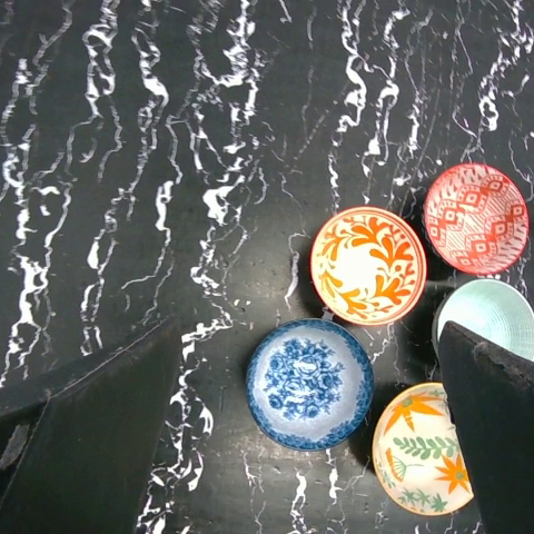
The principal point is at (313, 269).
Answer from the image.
[request] Tell me where the orange flower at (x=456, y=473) is, measured from the fingertips: x, y, z in cm, camera axes x forward, y right, z up.
[reply] [28.4, 14.5, -18.4]
